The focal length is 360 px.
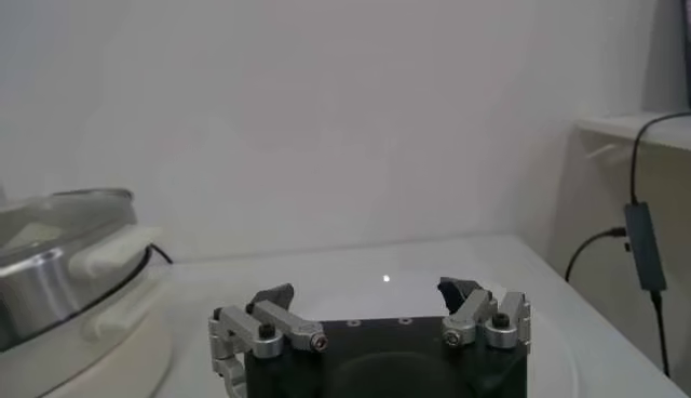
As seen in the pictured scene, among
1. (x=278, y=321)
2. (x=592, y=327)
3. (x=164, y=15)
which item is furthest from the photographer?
(x=164, y=15)

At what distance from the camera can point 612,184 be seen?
0.68 metres

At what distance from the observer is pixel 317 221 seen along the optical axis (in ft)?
2.34

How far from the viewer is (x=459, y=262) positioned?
62.6 cm

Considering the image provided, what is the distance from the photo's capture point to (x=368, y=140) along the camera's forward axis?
65.8 cm

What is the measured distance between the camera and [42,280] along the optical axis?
0.975 feet

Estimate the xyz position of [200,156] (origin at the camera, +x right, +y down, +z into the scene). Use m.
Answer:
(-0.279, -0.088, 0.668)

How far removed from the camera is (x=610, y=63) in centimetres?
61.6

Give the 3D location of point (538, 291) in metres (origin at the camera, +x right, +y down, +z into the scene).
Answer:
(0.277, 0.129, 0.523)

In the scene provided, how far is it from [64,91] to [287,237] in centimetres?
47.8

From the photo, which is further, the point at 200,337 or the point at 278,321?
the point at 200,337

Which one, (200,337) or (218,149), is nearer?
(200,337)

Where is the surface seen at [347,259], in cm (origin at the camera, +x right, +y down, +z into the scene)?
(-0.5, 10.6, 68.1)

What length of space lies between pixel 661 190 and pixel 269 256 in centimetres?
70.6

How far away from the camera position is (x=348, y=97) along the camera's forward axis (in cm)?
63.3

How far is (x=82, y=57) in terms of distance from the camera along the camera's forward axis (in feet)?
2.01

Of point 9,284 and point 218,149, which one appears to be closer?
point 9,284

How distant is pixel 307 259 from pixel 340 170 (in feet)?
0.60

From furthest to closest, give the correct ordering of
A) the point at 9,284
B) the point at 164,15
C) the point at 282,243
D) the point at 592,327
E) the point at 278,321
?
the point at 282,243
the point at 164,15
the point at 592,327
the point at 9,284
the point at 278,321

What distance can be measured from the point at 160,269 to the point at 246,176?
26.4 centimetres

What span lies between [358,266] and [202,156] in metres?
0.36

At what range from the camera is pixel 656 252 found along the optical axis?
0.48 m

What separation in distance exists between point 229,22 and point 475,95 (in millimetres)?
439
